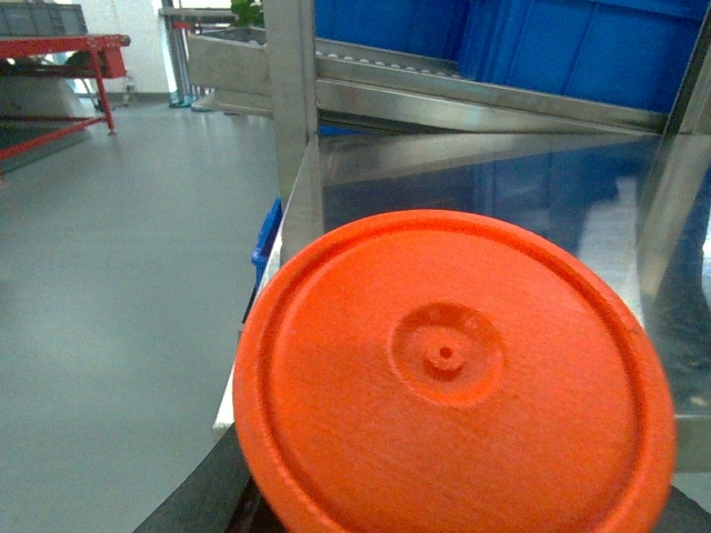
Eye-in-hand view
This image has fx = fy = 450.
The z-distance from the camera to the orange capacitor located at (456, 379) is 2.6 inches.
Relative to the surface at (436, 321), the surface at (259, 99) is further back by 25.0 inches.
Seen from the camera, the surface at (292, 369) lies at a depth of 2.6 inches.
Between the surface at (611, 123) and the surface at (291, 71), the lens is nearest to the surface at (291, 71).
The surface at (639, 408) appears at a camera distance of 2.5 inches.
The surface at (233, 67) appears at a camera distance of 26.6 inches.
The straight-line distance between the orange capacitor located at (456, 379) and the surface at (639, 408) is 1.0 inches.
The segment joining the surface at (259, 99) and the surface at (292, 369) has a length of 28.3 inches.
